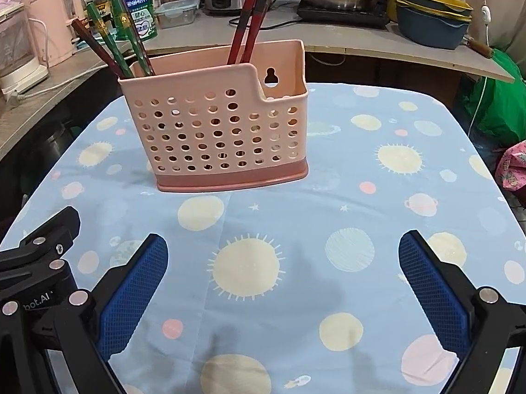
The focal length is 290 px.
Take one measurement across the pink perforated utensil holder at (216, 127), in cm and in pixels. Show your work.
Physical size ≈ 16.0 cm
Edge pixels: (210, 47), (224, 189)
Apparent size = √((224 - 210)² + (189 - 47)²) = 143 px
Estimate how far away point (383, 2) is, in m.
0.89
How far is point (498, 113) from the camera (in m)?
0.72
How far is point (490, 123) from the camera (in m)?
0.75
